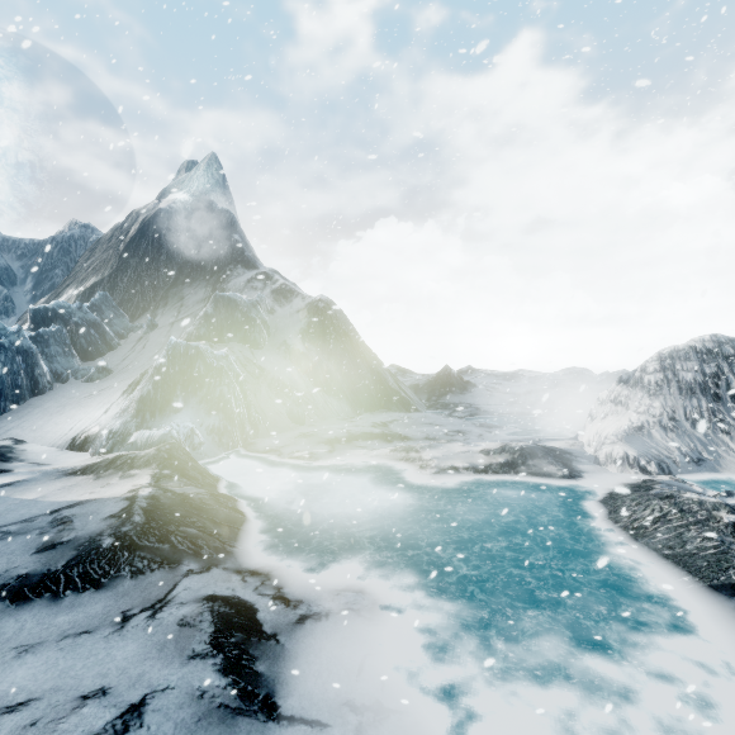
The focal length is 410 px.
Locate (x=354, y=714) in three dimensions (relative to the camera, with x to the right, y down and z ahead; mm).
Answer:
(-163, 4117, 4937)

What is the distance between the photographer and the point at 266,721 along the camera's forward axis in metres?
4.70

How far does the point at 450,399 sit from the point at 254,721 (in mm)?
40502

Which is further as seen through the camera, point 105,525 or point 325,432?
point 325,432

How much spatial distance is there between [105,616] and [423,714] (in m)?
5.19

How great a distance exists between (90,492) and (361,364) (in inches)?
955

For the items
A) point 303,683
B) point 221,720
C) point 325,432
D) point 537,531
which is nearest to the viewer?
point 221,720

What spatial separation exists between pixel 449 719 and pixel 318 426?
20980mm

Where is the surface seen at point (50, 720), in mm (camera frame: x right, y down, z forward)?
(-3432, 3809, 4423)

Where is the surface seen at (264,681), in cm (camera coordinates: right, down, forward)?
(-133, 401, 527)

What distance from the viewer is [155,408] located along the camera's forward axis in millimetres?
21215

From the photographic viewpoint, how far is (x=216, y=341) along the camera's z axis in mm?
30394

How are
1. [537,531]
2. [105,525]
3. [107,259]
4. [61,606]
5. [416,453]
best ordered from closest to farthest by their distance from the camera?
[61,606]
[105,525]
[537,531]
[416,453]
[107,259]

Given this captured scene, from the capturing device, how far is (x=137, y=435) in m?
18.2

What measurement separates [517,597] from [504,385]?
46.1 meters

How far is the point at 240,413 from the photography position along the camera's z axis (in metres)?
23.1

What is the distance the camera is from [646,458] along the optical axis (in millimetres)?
15019

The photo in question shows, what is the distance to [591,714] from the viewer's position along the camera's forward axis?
16.9 ft

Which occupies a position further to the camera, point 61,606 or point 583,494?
point 583,494

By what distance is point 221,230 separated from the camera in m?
47.7

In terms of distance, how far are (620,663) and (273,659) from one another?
16.2ft

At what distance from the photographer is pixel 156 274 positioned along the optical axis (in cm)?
4203

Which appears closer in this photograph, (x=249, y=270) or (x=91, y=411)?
(x=91, y=411)
